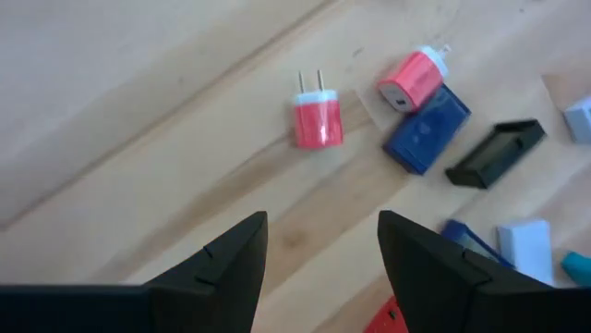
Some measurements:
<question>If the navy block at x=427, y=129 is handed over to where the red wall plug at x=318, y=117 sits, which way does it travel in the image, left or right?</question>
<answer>Left</answer>
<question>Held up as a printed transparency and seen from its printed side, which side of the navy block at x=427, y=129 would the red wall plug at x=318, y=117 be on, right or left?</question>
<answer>Left</answer>
